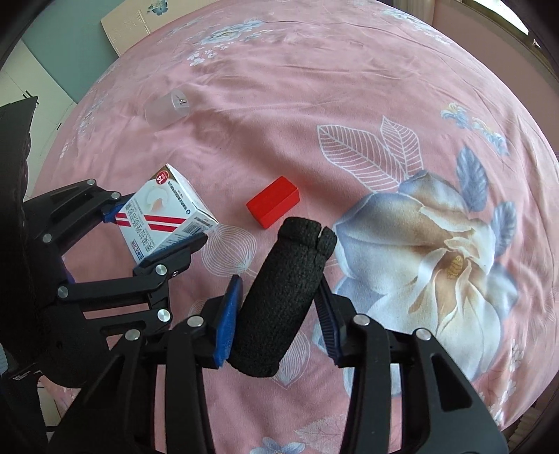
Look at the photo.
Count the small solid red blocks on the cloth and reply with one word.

One

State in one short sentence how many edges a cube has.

A cube has twelve edges.

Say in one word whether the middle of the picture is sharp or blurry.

Sharp

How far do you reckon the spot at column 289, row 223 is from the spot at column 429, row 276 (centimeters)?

12.2 centimeters.

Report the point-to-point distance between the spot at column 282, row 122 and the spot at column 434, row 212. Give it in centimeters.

17.2 centimeters.

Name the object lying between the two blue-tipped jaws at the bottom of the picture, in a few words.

A black textured cylinder

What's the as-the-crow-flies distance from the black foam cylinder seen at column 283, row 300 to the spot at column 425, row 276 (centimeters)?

11.8 centimeters.

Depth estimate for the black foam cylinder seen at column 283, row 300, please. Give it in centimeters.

9.2 centimeters.

